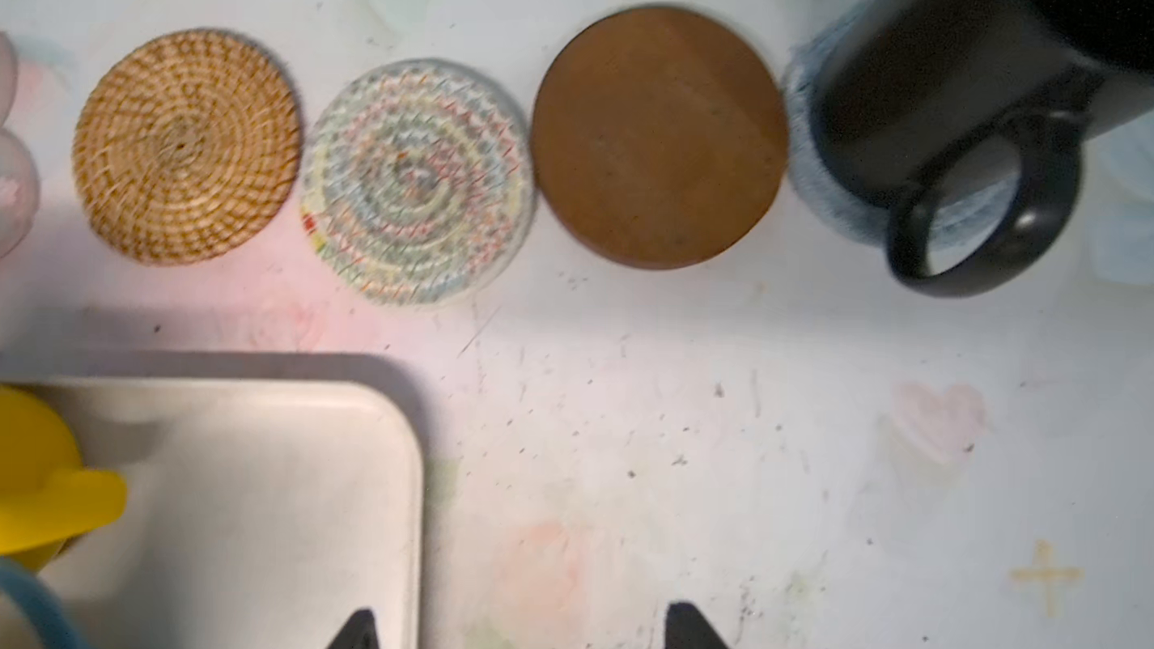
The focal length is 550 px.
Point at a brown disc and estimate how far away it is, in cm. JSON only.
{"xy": [661, 123], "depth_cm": 24.1}
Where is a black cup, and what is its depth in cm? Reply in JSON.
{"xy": [1007, 25], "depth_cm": 14.5}
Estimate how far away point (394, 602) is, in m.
0.226
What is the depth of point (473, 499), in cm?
23.2
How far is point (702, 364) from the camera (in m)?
0.236
